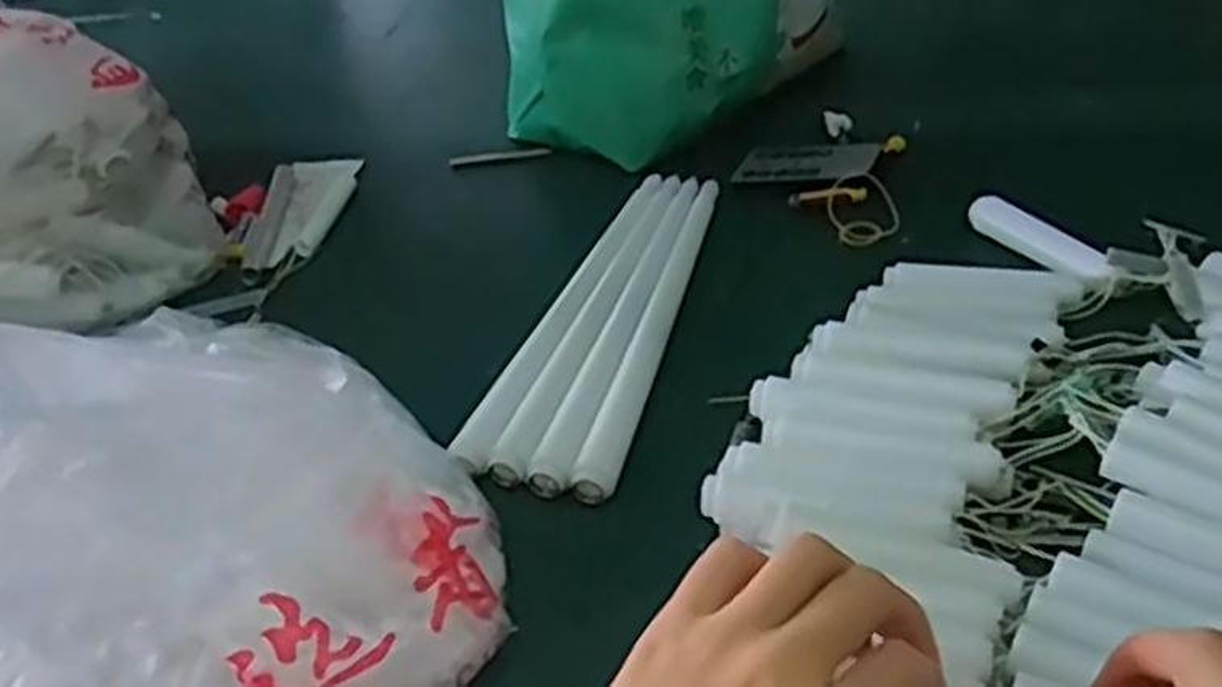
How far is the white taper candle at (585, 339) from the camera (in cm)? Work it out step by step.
Edge pixels: (718, 184), (498, 485)
True size ≈ 19.0 cm
Apparent size = √((718 - 498)² + (485 - 184)²) = 373 px
Focal length ≈ 1120 px
Distance = focal length × true size / apparent size = 1120 × 19.0 / 373 = 57.1 cm
